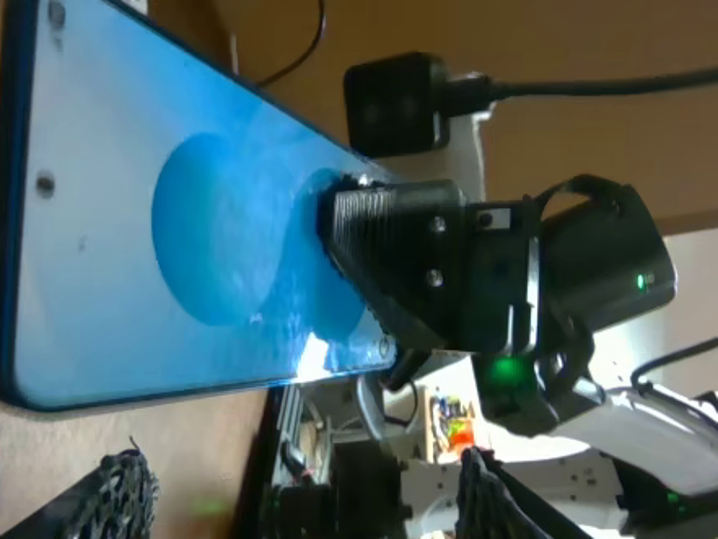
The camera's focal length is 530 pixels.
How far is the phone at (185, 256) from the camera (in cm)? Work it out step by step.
Physical span ≈ 7.3 cm
Opposite edges: (185, 48), (185, 394)
Span in pixels = 394 - 48 = 346 px
Depth = focal length * physical span / span in pixels = 530 * 7.3 / 346 = 11.2 cm
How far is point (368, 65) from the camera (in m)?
0.239
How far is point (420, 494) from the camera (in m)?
0.508
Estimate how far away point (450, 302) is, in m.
0.206
